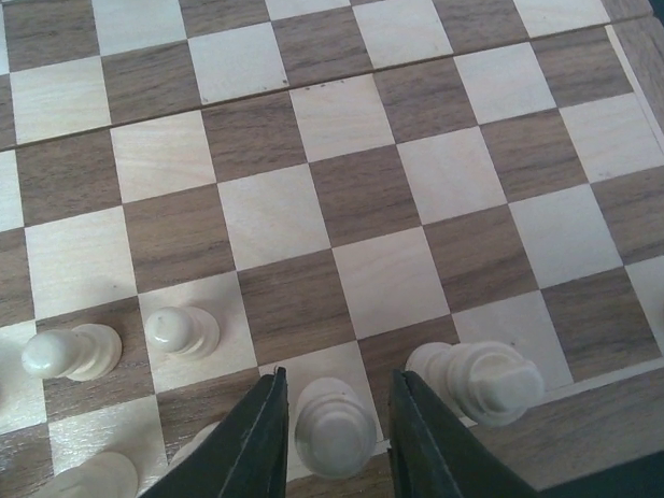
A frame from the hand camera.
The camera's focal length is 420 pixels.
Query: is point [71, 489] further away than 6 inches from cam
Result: No
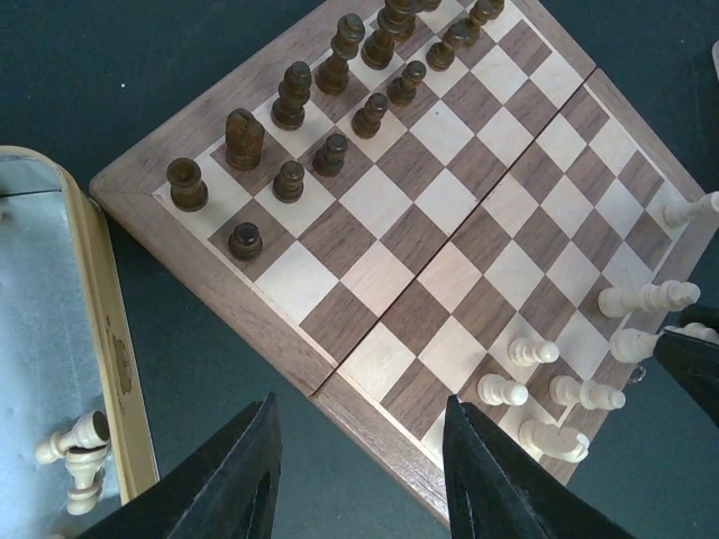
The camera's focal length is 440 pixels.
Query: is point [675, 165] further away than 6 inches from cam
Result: Yes
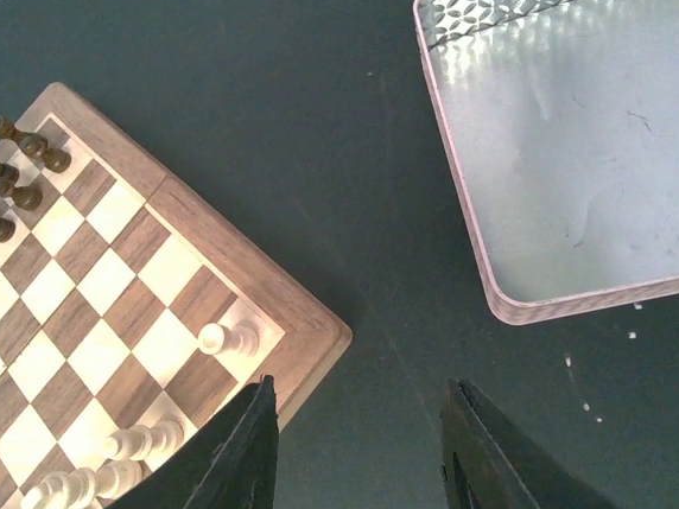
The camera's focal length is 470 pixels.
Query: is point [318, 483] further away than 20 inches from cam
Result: No
